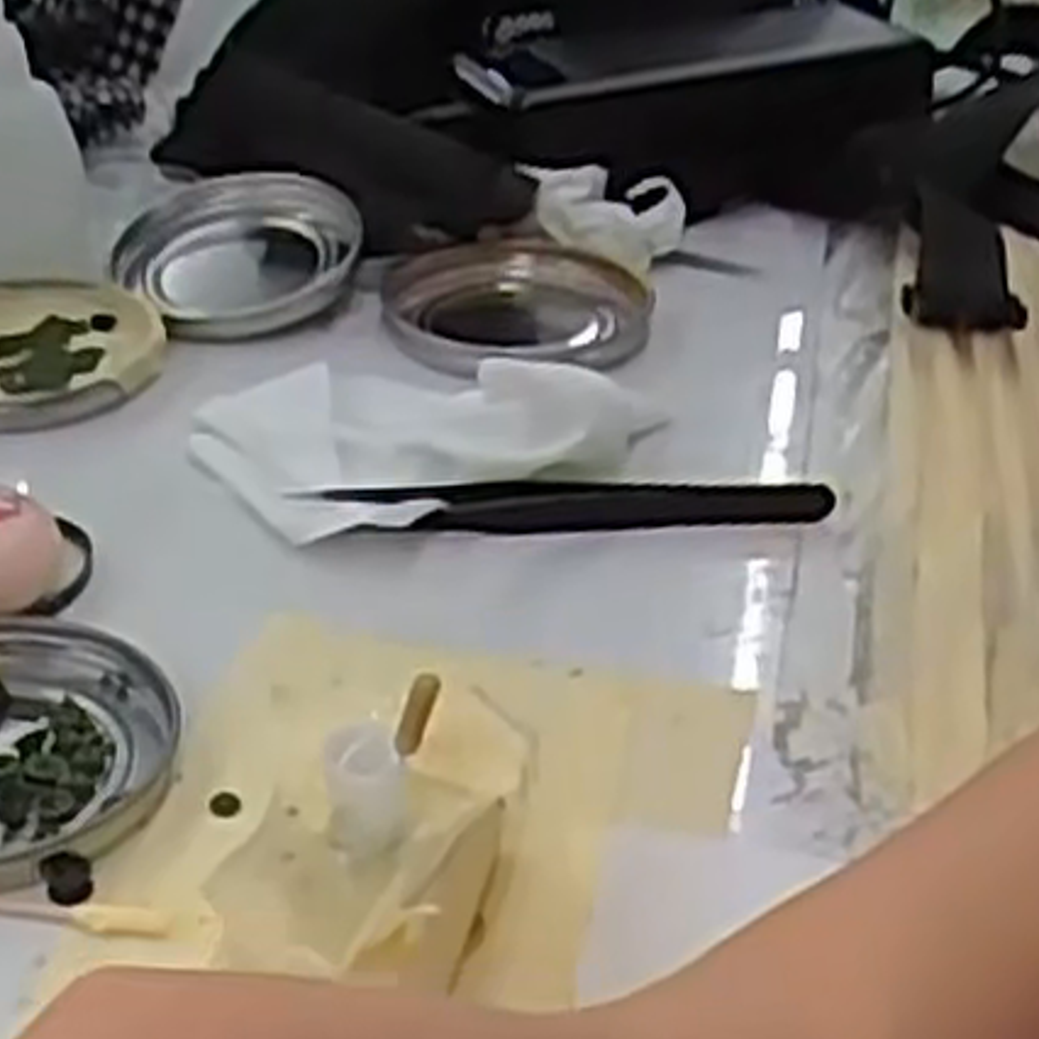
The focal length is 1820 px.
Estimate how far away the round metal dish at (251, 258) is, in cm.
57.1
